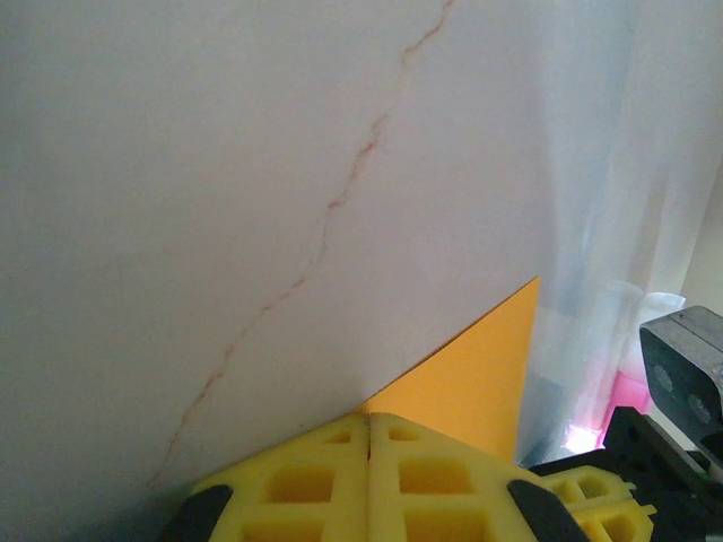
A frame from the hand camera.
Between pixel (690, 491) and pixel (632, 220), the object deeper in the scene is pixel (632, 220).
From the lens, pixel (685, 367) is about 15.2 cm away.
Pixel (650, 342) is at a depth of 16.8 cm.
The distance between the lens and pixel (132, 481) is 5.7 cm.
